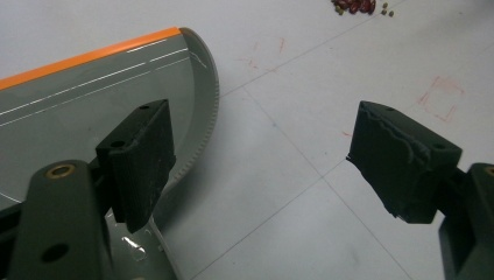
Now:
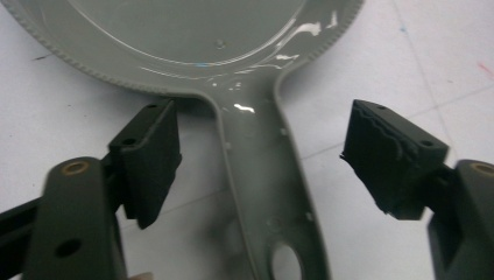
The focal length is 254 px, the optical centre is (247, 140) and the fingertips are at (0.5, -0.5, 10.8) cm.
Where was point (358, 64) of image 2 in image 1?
[244, 162]
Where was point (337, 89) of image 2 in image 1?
[231, 187]
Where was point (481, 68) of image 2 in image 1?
[346, 135]
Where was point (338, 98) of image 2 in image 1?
[234, 195]
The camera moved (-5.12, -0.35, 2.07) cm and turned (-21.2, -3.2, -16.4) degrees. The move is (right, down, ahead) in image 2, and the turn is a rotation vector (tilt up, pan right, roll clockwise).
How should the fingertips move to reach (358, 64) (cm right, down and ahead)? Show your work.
Match in image 1: (244, 162)
Lens distortion: small
With the camera's turn undone = (244, 162) rotated by (21.2, 3.2, 16.4) degrees = (266, 68)
Shift in x = 266 − 358 = -92 px
Pixels from centre = 266 − 247 = 19 px
Depth = (focal length × move right − pixels from centre × move ahead) / shift = (254 × (-5.12) − 19 × 2.07) / (-92) = (-1300.48 − 39.33) / (-92) = -1339.81 / (-92) = 14.6 cm
Right of the camera = (x − centre x) × depth / focal length = (358 − 247) × 14.6 / 254 = 6.4 cm
Down from the camera = (y − centre y) × depth / focal length = (64 − 140) × 14.6 / 254 = -4.4 cm
Offset = (right, down, depth) − fingertips = (6.4, -4.4, 14.6) − (0.5, -0.5, 10.8) = (5.9, -3.9, 3.8) cm
Between the fingers? no
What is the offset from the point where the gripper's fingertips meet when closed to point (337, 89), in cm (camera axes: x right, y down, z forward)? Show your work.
Match in image 1: (231, 187)
Lens distortion: small
With the camera's turn undone = (231, 187) rotated by (21.2, 3.2, 16.4) degrees = (246, 89)
Shift in x = 246 − 337 = -91 px
Pixels from centre = 246 − 247 = -1 px
Depth = (focal length × move right − pixels from centre × move ahead) / shift = (254 × (-5.12) − (-1) × 2.07) / (-91) = (-1300.48 − (-2.07)) / (-91) = -1298.41 / (-91) = 14.3 cm
Right of the camera = (x − centre x) × depth / focal length = (337 − 247) × 14.3 / 254 = 5.1 cm
Down from the camera = (y − centre y) × depth / focal length = (89 − 140) × 14.3 / 254 = -2.9 cm
Offset = (right, down, depth) − fingertips = (5.1, -2.9, 14.3) − (0.5, -0.5, 10.8) = (4.6, -2.4, 3.5) cm
Between the fingers? no
